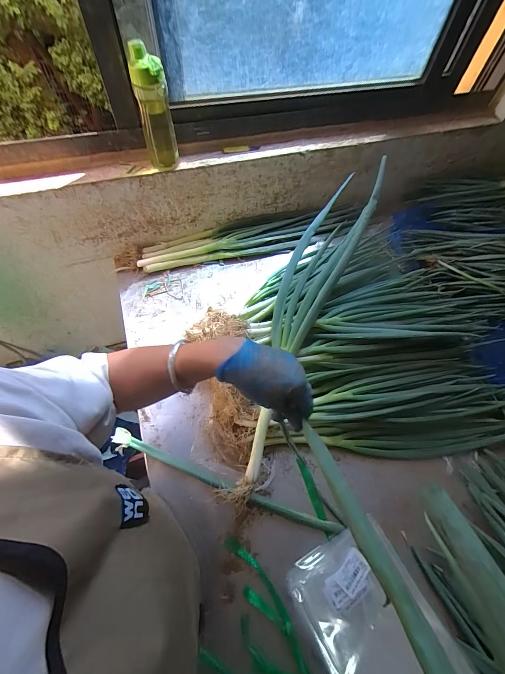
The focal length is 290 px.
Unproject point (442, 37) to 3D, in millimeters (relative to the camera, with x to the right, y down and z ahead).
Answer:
(507, -798, 768)

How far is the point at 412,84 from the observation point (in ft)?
2.859

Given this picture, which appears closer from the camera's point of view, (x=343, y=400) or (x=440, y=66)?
(x=343, y=400)

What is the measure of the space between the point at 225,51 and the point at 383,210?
2.223 ft

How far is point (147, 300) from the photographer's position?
0.793 m

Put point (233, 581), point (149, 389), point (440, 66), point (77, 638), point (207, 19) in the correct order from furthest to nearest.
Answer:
point (440, 66), point (207, 19), point (233, 581), point (149, 389), point (77, 638)

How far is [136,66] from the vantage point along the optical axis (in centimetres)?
55.2

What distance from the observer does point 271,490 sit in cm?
56.6

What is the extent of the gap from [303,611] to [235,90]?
1125 mm

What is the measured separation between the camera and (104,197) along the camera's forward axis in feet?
2.367

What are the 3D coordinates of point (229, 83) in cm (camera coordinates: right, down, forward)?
(-5.9, -64.6, 73.5)

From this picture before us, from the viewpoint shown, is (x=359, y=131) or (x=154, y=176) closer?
(x=154, y=176)

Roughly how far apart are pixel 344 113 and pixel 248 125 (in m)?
0.313

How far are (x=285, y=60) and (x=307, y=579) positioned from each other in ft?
3.719

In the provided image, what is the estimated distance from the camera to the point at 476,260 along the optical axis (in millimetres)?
845

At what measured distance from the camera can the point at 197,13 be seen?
614mm

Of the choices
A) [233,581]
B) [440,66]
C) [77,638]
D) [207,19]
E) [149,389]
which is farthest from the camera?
[440,66]

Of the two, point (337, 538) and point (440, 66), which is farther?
point (440, 66)

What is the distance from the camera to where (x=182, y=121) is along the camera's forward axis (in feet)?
2.410

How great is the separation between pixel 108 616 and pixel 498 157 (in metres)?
1.592

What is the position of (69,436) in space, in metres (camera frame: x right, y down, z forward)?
(-0.166, 0.090, 0.261)

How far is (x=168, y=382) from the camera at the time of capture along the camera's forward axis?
0.378m

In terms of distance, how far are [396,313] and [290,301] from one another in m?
0.247
